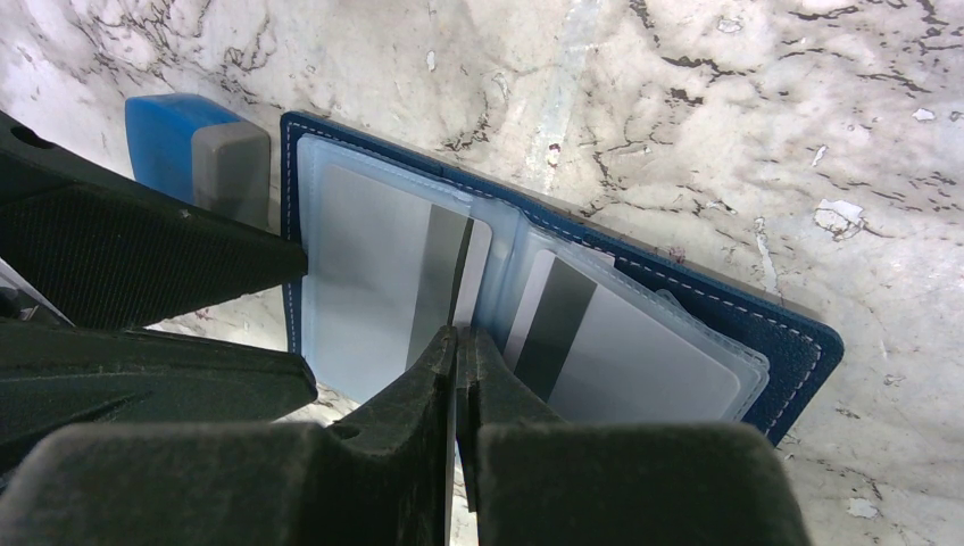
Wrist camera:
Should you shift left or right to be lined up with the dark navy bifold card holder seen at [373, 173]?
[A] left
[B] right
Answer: A
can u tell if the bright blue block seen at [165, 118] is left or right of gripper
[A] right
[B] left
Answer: B
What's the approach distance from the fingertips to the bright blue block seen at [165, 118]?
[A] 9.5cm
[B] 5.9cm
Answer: B
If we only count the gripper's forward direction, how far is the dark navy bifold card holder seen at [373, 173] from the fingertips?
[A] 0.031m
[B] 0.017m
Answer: A
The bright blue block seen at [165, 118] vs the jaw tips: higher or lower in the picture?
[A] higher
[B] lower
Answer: A
